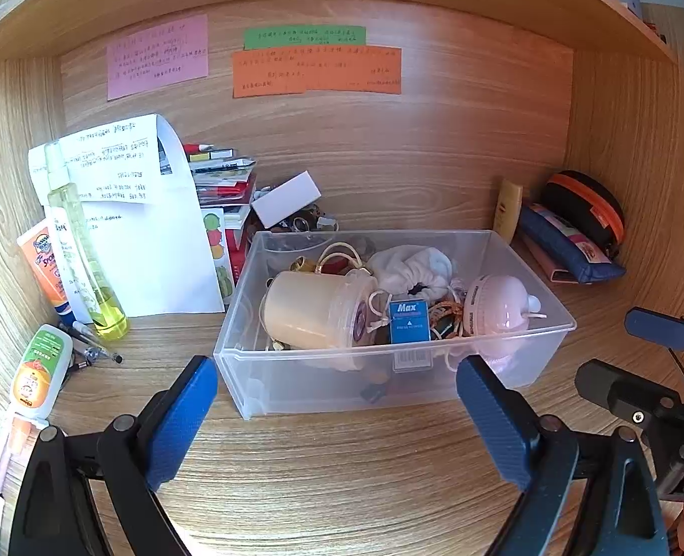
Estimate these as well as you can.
Who's closer to the camera, pixel (554, 334) or pixel (473, 82)?

pixel (554, 334)

Who's closer to the camera, pixel (284, 188) or pixel (437, 148)?

pixel (284, 188)

Who's closer to the camera, pixel (370, 181) or pixel (257, 34)?

pixel (257, 34)

please estimate depth for pixel (322, 520)
[cm]

14.8

Determine the distance from pixel (554, 334) to pixel (257, 34). [cm]

42.3

